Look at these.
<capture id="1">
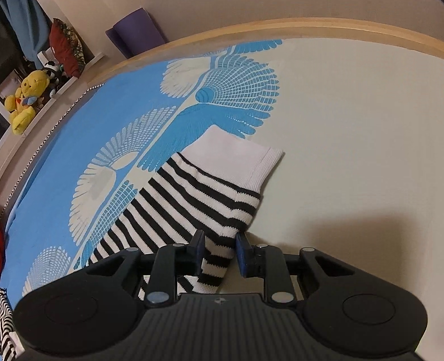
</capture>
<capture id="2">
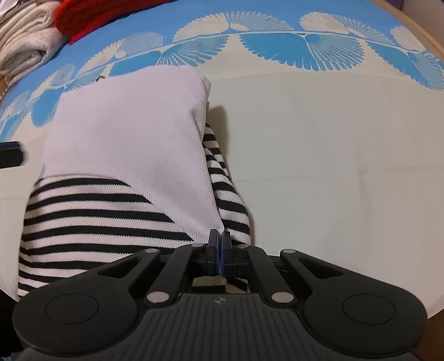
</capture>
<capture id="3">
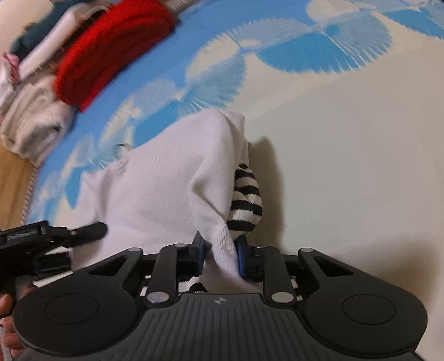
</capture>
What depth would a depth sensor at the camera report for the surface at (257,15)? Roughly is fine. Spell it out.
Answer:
forty-one centimetres
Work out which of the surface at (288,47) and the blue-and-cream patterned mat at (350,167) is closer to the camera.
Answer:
the blue-and-cream patterned mat at (350,167)
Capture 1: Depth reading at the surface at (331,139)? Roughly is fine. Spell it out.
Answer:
eighteen centimetres
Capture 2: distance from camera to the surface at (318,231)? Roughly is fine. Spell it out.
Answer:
nineteen centimetres
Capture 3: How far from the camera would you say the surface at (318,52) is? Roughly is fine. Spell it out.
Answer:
twenty-seven centimetres
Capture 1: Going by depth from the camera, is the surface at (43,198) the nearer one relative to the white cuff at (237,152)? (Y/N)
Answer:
N
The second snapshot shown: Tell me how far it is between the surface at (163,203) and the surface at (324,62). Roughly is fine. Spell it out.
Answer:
thirty-five centimetres
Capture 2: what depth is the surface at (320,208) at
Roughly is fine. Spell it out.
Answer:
twenty centimetres
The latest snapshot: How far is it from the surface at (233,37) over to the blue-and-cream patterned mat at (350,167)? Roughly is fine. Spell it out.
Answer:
forty centimetres
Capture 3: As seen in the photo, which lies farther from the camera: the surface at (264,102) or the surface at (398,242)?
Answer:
the surface at (264,102)
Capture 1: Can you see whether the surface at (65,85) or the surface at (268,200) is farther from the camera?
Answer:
the surface at (65,85)
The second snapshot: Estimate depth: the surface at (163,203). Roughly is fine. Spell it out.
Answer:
seventeen centimetres
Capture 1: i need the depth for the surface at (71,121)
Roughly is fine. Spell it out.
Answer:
sixty-seven centimetres
